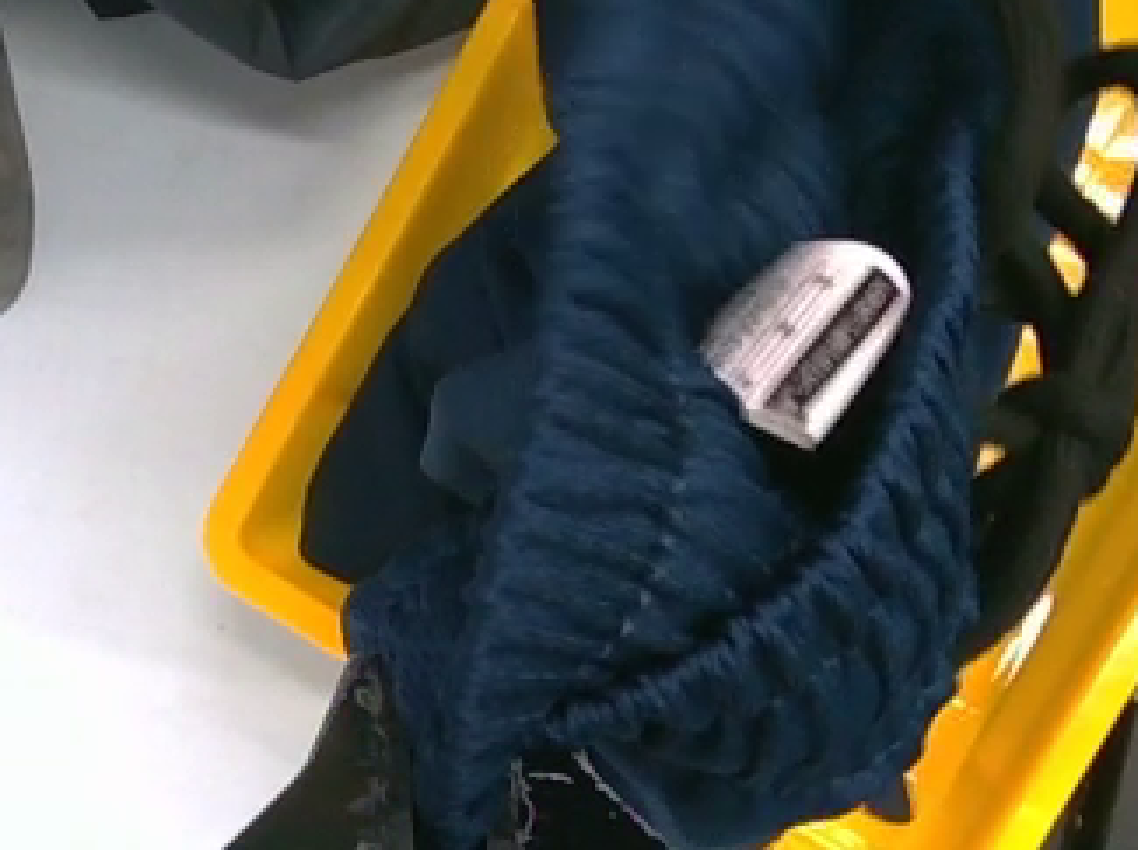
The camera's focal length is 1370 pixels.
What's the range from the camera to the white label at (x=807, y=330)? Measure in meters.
About 0.14 m.

